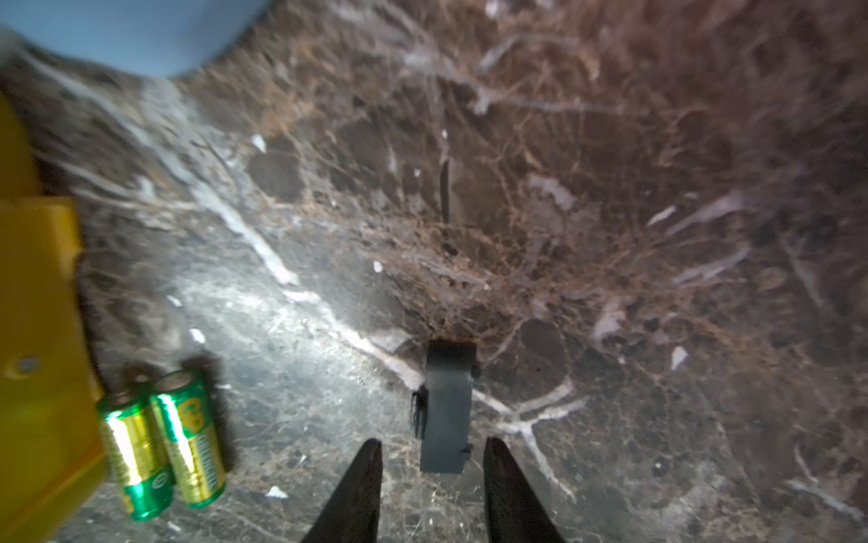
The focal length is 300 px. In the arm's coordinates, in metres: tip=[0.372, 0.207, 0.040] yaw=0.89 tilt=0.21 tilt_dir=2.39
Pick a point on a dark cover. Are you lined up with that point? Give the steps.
Dark cover: pixel (446, 399)
Where the gripper would land: (431, 413)
Error right in the picture ≈ 0.006 m
Error up in the picture ≈ 0.006 m
Picture right, in the arm's axes = (cos(yaw), sin(yaw)) = (cos(0.89), sin(0.89)) = (0.629, 0.777)
Picture up, in the arm's axes = (-sin(yaw), cos(yaw)) = (-0.777, 0.629)
Move = error right * picture right + error up * picture up = 0.006 * (0.629, 0.777) + 0.006 * (-0.777, 0.629) = (-0.001, 0.008) m
Goal = tip + move = (0.372, 0.207) + (-0.001, 0.008) = (0.371, 0.215) m
Distance to move = sqrt((-0.001)^2 + 0.008^2) = 0.008 m
Lined up (within 0.02 m)? 0.008 < 0.02, so yes
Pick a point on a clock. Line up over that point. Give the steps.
Clock: pixel (132, 32)
Where the gripper would land: (431, 413)
Error right in the picture ≈ -0.055 m
Error up in the picture ≈ 0.100 m
Picture right, in the arm's axes = (cos(yaw), sin(yaw)) = (cos(0.89), sin(0.89)) = (0.629, 0.777)
Picture up, in the arm's axes = (-sin(yaw), cos(yaw)) = (-0.777, 0.629)
Move = error right * picture right + error up * picture up = -0.055 * (0.629, 0.777) + 0.100 * (-0.777, 0.629) = (-0.112, 0.020) m
Goal = tip + move = (0.372, 0.207) + (-0.112, 0.020) = (0.260, 0.227) m
Distance to move = sqrt((-0.112)^2 + 0.020^2) = 0.114 m
Lined up before moving (within 0.02 m)? 0.114 >= 0.02, so no
